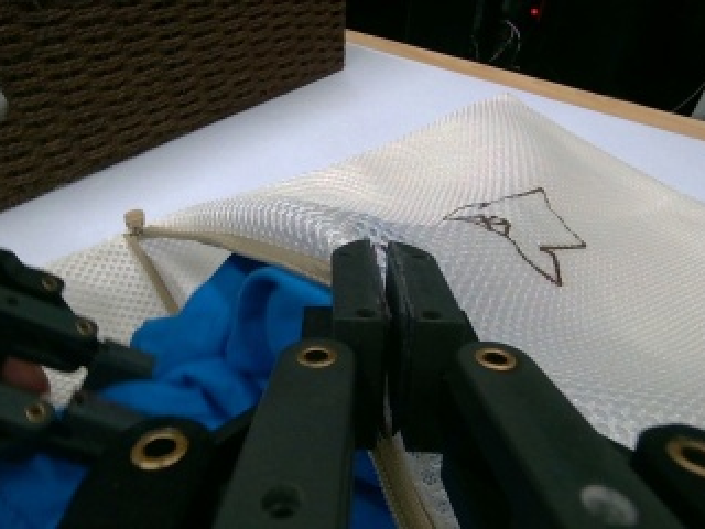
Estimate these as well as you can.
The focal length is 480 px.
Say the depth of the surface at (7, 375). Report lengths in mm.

170 mm

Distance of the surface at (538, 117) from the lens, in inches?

14.6 in

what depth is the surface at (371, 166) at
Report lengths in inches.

13.0 in

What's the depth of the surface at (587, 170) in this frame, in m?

0.326 m

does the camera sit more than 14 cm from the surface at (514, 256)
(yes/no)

yes

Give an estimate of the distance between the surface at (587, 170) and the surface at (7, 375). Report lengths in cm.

34.0 cm

